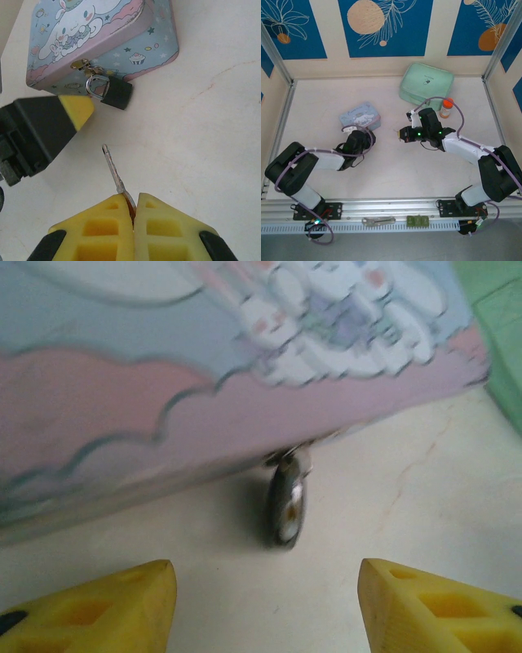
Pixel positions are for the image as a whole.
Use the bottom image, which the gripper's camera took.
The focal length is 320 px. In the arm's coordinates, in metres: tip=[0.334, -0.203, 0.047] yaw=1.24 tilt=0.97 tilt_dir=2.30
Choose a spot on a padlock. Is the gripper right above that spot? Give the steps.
Padlock: at (287, 503)
Going straight down, the gripper lands at: (217, 576)
Offset right in the image ≈ 0.010 m
Offset up in the image ≈ 0.023 m
Image right, in the arm's axes = (cos(yaw), sin(yaw)) = (cos(1.24), sin(1.24)) = (0.325, 0.946)
Image up, in the arm's axes = (-sin(yaw), cos(yaw)) = (-0.946, 0.325)
Move = offset right * image right + offset up * image up = 0.010 * (0.325, 0.946) + 0.023 * (-0.946, 0.325) = (-0.019, 0.017) m
Target = tip + move = (0.334, -0.203) + (-0.019, 0.017) = (0.315, -0.186) m
Length of the move = sqrt((-0.019)^2 + 0.017^2) = 0.025 m
Lined up (within 0.02 m)? 0.025 >= 0.02, so no
